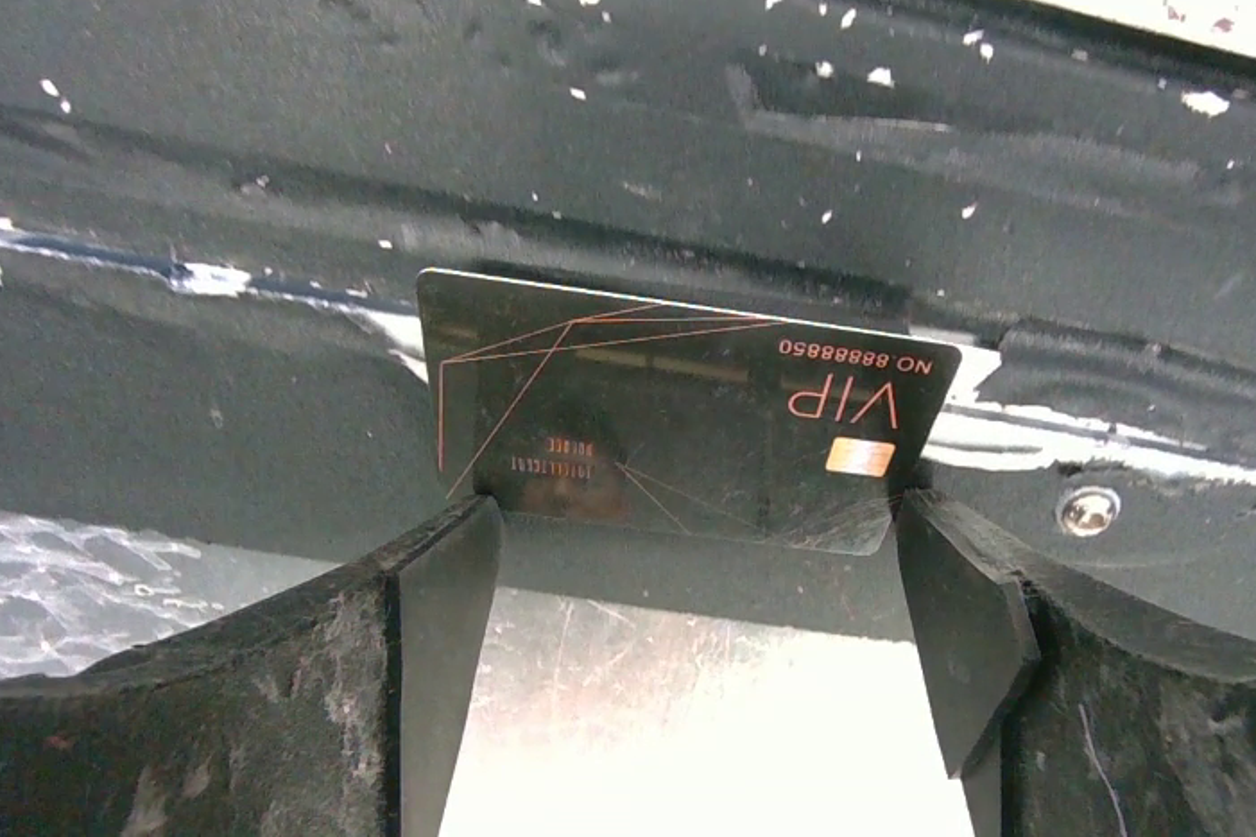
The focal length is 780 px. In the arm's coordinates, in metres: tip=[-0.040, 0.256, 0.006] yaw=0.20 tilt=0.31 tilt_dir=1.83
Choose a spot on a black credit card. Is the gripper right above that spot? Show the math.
Black credit card: at (649, 414)
Spot straight below the gripper: (701, 508)
Error right in the image ~ -0.009 m
Error up in the image ~ 0.023 m
Image right, in the arm's axes = (cos(yaw), sin(yaw)) = (cos(0.20), sin(0.20)) = (0.980, 0.199)
Image up, in the arm's axes = (-sin(yaw), cos(yaw)) = (-0.199, 0.980)
Move = error right * image right + error up * image up = -0.009 * (0.980, 0.199) + 0.023 * (-0.199, 0.980) = (-0.013, 0.021) m
New position = tip + move = (-0.040, 0.256) + (-0.013, 0.021) = (-0.053, 0.277) m
Length of the move = sqrt((-0.013)**2 + 0.021**2) = 0.025 m
Lined up (within 0.02 m)? 0.025 >= 0.02, so no
